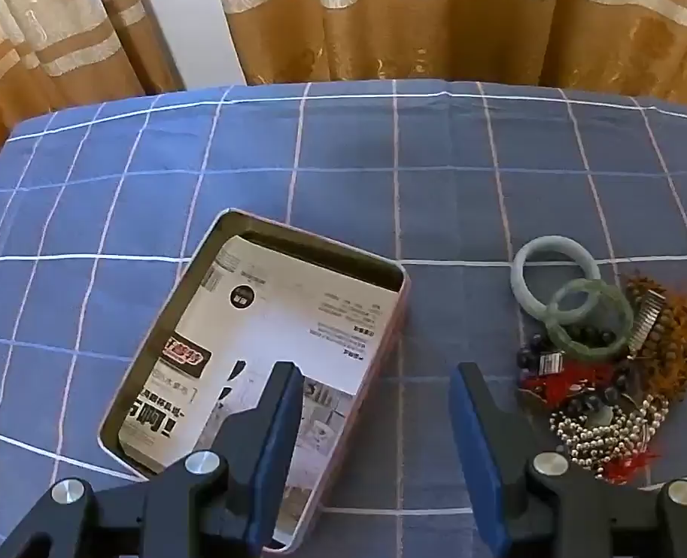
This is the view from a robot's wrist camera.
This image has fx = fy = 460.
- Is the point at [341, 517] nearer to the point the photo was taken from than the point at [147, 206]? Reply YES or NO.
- YES.
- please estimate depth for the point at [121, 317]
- I'd estimate 354 millimeters.
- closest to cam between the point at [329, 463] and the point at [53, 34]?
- The point at [329, 463] is closest.
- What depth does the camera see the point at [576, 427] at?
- The point at [576, 427] sits about 264 millimeters away.
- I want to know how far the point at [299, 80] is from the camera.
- Approximately 828 millimeters.
